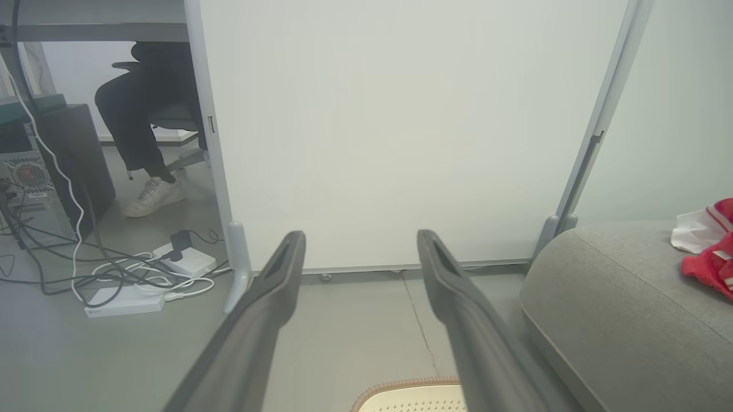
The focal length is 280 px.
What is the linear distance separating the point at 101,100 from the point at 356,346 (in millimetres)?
1210

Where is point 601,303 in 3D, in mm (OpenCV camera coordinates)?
(396, 177, 454)

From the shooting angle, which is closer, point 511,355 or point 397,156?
point 511,355

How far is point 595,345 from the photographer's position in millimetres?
454

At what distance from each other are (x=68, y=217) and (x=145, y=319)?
0.565 m

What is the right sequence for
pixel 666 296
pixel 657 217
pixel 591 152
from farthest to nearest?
pixel 657 217
pixel 591 152
pixel 666 296

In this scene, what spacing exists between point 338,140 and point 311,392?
53.8 cm

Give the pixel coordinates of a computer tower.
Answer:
(34, 172)

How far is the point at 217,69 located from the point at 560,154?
864mm

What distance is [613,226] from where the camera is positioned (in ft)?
1.793

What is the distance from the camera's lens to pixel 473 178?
0.749 meters

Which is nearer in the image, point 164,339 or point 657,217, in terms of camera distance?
point 164,339

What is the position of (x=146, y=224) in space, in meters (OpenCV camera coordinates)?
(-0.896, 0.107, 1.137)

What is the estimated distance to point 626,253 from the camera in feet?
1.523

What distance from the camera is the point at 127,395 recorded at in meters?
0.530

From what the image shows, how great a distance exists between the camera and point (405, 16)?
555mm

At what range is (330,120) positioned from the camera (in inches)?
24.62

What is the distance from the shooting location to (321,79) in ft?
1.915
